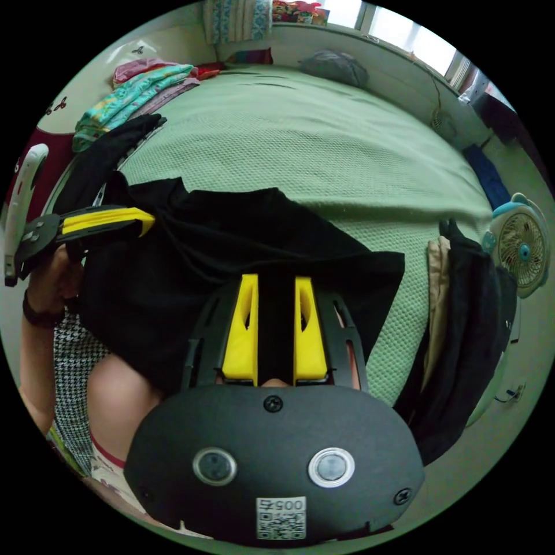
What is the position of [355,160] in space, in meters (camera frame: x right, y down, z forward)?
(0.142, -0.227, 0.234)

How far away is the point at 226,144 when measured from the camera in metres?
0.220

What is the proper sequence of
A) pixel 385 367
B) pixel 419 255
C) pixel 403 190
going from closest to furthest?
pixel 385 367, pixel 419 255, pixel 403 190

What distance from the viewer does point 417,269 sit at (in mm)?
185

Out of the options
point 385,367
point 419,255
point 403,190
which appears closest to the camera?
point 385,367

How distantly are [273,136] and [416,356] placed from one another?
0.433 meters

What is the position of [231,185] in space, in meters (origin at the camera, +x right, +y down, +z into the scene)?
(-0.070, -0.140, 0.206)

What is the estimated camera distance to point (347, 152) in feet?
0.768

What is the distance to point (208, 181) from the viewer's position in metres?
0.205

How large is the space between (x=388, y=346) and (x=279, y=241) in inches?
7.53

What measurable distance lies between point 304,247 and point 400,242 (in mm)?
149

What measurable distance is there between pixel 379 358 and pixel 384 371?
2.1 centimetres

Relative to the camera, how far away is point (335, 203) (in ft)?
0.612

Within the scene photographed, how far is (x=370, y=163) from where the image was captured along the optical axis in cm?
23.5

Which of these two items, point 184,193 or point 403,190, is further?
point 403,190

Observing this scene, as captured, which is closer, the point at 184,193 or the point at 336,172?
the point at 184,193

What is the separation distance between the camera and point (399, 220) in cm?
19.9

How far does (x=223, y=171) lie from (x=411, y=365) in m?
0.400

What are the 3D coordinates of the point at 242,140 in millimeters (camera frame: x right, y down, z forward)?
(-67, -256, 223)

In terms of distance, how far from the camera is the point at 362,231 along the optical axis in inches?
7.72

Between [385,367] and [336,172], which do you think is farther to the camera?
[336,172]

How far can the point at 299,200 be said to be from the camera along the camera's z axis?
0.605 ft

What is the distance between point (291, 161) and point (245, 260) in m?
0.188
